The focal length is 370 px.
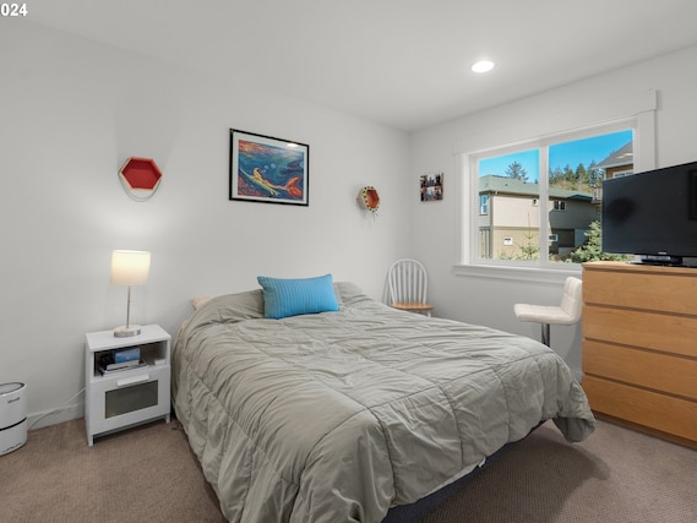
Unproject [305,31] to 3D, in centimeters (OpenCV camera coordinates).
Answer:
(-27, -145, 236)

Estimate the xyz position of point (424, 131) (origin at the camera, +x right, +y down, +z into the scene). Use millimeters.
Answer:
(884, -1501, 4275)

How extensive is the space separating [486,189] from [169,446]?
3538 millimetres

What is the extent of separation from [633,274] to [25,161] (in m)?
3.82

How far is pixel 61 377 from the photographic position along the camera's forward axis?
2.50m

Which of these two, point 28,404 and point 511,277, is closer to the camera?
point 28,404

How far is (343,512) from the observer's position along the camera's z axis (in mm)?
1047

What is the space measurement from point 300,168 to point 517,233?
2220mm

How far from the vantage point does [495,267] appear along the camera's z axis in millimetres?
3594

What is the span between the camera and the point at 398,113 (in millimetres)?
3792

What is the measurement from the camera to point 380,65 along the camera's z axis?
2.78 metres

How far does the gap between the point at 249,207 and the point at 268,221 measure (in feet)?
0.68

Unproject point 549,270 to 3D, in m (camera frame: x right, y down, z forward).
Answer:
(1.80, 0.08, 3.26)

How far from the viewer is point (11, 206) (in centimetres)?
232

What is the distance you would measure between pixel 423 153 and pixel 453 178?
1.79ft

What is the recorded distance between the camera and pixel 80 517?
160 cm

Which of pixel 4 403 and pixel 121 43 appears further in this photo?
pixel 121 43

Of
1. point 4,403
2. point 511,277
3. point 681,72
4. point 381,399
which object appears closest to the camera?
point 381,399

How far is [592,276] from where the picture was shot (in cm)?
246

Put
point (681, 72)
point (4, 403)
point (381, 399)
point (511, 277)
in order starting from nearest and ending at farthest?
1. point (381, 399)
2. point (4, 403)
3. point (681, 72)
4. point (511, 277)

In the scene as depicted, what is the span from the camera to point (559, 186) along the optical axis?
331 centimetres

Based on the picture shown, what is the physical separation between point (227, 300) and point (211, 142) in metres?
1.29

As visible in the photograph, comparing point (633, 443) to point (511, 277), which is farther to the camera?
point (511, 277)
